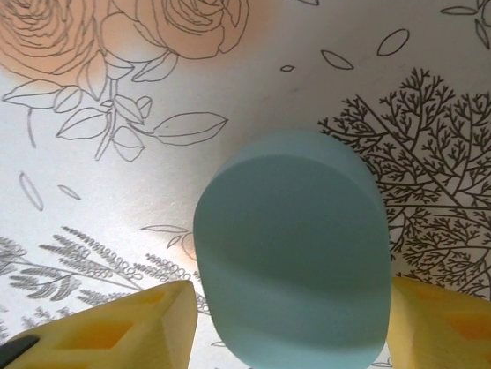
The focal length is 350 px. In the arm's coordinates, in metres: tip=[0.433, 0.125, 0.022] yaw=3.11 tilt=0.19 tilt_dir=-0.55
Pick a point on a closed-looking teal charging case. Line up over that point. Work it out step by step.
Closed-looking teal charging case: pixel (291, 229)
Spot straight below the gripper: (289, 295)
Error right in the picture: about 0.003 m
Error up in the picture: about 0.027 m
Picture right, in the arm's axes = (cos(yaw), sin(yaw)) = (cos(3.11), sin(3.11)) = (-1.000, 0.032)
Picture up, in the arm's axes = (-sin(yaw), cos(yaw)) = (-0.032, -1.000)
Move = error right * picture right + error up * picture up = 0.003 * (-1.000, 0.032) + 0.027 * (-0.032, -1.000) = (-0.004, -0.027) m
Goal = tip + move = (0.433, 0.125) + (-0.004, -0.027) = (0.429, 0.098) m
Distance to move = sqrt((-0.004)^2 + (-0.027)^2) = 0.027 m
Lined up before the move (within 0.02 m)? 0.027 >= 0.02, so no
